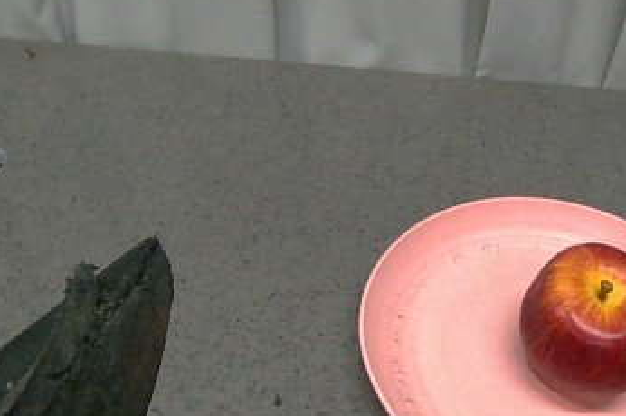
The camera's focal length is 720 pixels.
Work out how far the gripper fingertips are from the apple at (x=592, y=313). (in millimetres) 294 millimetres
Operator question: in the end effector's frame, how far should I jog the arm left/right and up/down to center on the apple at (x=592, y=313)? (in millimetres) 91 millimetres right, then 200 millimetres down
